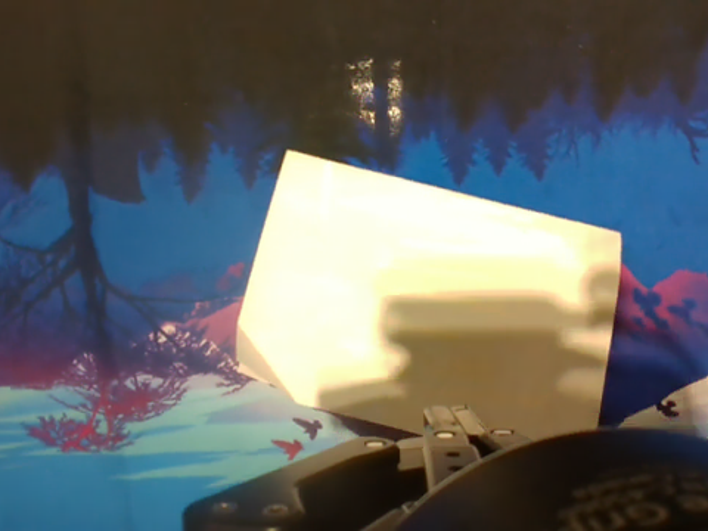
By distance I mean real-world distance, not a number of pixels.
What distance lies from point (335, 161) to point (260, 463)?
0.673 feet

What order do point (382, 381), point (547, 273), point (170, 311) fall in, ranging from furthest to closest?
point (170, 311)
point (547, 273)
point (382, 381)

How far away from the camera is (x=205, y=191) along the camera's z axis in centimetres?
42.0

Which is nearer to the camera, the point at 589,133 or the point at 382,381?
the point at 382,381

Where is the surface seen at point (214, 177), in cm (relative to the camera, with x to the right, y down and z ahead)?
(-8.8, -5.5, 41.9)

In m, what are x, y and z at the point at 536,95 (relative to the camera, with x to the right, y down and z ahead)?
(0.110, -0.103, 0.407)

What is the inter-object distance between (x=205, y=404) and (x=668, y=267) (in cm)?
30.6

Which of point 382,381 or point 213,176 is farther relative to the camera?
point 213,176

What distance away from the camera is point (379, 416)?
1.229 feet

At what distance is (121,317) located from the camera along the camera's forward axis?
0.433m

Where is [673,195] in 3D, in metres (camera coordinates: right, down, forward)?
(0.194, -0.043, 0.412)

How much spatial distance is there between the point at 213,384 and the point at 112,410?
70 mm

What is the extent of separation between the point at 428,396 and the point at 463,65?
7.81 inches

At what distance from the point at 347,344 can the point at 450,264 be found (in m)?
0.079

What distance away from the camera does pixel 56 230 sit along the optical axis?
42.7 centimetres

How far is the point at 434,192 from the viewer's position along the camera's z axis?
411mm

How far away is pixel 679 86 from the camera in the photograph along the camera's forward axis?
1.326 ft

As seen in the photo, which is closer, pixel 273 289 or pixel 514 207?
pixel 273 289

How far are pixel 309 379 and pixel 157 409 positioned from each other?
130 millimetres

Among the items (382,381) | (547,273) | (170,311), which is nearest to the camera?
(382,381)

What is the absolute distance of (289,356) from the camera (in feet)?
1.224

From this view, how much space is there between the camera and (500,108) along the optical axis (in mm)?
409

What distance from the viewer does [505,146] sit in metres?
0.411
